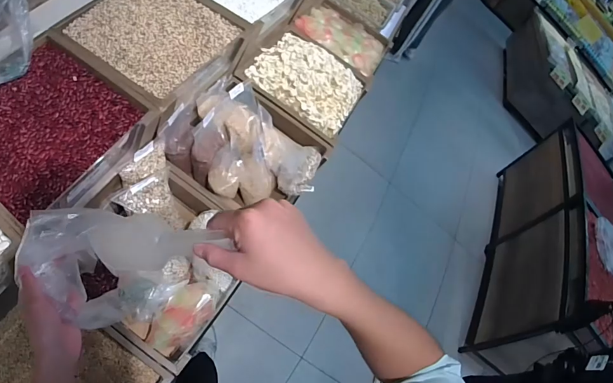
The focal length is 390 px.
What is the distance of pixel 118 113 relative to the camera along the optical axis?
0.656 metres

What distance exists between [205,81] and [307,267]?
63.2cm

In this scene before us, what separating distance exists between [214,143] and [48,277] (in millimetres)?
531

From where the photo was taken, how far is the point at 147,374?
0.628m

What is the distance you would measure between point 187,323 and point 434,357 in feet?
1.502

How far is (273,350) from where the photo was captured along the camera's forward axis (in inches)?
66.22

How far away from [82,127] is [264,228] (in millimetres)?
482

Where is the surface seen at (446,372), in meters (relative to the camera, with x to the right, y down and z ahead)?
(0.176, 0.208, 0.402)

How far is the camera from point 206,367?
1.340m

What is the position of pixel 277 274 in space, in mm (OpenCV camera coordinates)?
(-25, 75, 347)

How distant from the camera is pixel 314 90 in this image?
108.8 centimetres

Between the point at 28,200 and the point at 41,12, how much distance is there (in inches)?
20.68

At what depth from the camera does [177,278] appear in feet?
2.383

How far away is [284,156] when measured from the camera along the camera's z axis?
3.064 ft

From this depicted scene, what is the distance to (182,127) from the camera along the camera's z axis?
0.842 m

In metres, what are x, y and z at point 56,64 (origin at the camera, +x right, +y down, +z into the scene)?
(-0.488, -0.261, 0.630)

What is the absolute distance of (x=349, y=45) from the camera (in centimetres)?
133.2
